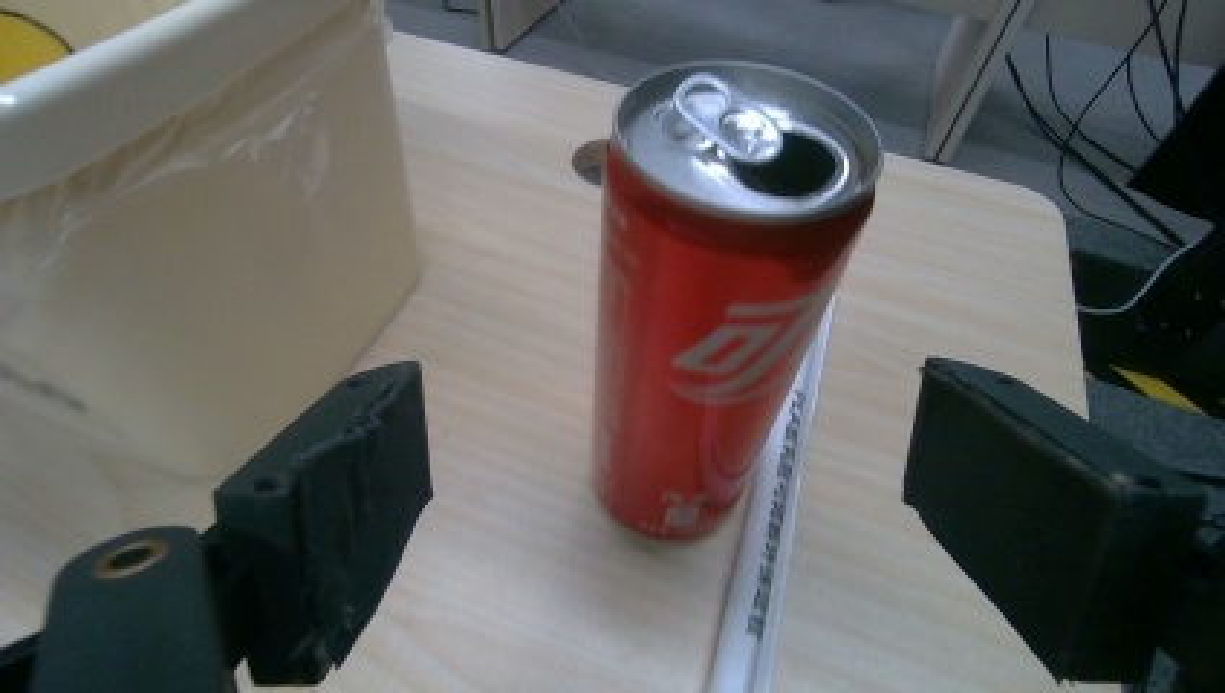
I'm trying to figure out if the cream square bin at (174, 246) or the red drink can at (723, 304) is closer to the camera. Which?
The red drink can.

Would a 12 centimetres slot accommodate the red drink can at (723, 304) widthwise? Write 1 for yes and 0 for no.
1

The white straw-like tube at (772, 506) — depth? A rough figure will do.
23 centimetres.

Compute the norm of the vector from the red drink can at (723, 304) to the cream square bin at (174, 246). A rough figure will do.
14 centimetres.

